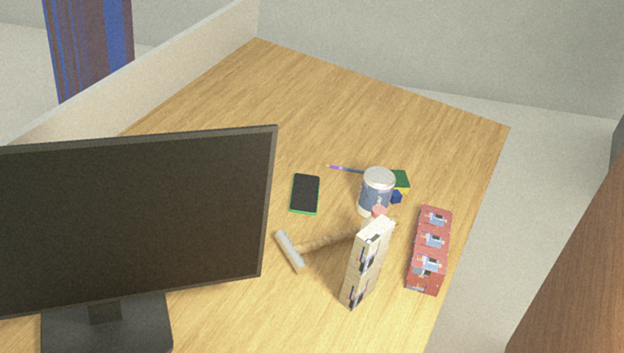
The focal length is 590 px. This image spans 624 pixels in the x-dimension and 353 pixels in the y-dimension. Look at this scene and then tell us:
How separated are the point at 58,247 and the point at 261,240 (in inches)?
13.00

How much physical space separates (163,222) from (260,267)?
226 millimetres

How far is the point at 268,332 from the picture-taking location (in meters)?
1.106

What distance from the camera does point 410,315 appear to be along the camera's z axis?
1181 mm

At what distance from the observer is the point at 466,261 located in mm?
2621

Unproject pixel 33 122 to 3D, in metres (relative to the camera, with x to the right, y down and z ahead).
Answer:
(-0.586, -0.114, 1.235)

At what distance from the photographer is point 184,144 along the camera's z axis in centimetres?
85.0

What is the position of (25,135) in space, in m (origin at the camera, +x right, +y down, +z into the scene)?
(-0.590, -0.084, 1.208)

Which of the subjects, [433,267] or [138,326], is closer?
[138,326]

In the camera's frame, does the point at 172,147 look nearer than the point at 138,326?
Yes

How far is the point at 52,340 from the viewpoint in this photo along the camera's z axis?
1022 mm

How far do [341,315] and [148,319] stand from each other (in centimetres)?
36.8

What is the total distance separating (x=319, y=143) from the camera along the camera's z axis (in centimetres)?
158.8

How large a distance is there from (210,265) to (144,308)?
17.1cm

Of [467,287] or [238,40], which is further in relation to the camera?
[467,287]

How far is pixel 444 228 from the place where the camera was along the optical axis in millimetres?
1288

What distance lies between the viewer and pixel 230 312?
1130mm
